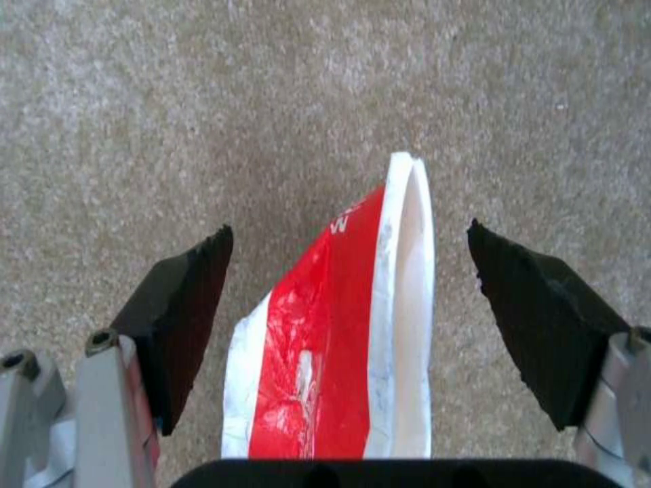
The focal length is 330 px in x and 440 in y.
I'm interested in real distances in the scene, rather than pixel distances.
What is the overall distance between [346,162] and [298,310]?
2.88 inches

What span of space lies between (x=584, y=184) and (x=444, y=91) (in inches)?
3.84

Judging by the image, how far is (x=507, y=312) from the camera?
0.109m

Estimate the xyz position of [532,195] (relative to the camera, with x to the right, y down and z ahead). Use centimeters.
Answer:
(12.4, -2.2, 19.5)

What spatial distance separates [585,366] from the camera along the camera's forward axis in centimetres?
7.9

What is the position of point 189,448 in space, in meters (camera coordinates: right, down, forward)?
(-0.071, 0.080, 0.172)

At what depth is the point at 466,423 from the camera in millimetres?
186

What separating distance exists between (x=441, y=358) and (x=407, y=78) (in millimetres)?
121

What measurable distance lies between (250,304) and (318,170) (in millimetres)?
66

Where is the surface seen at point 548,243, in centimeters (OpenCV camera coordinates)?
(13.4, 0.0, 19.6)

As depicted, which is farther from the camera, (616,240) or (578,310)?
(616,240)

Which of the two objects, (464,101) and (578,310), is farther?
(464,101)

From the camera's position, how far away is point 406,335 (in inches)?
4.07

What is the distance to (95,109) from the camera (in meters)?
0.171

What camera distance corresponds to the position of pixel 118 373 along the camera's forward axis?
67mm

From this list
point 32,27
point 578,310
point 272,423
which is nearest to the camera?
point 578,310

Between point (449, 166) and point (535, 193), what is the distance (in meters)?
0.055

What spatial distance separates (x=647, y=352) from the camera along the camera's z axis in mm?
72

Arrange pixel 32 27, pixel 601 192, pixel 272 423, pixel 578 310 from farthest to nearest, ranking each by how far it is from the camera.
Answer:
pixel 601 192
pixel 32 27
pixel 272 423
pixel 578 310

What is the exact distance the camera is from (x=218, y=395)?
0.174 metres

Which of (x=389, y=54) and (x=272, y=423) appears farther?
(x=389, y=54)

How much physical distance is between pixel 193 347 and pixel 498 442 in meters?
0.176

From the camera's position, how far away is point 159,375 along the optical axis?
0.080 metres
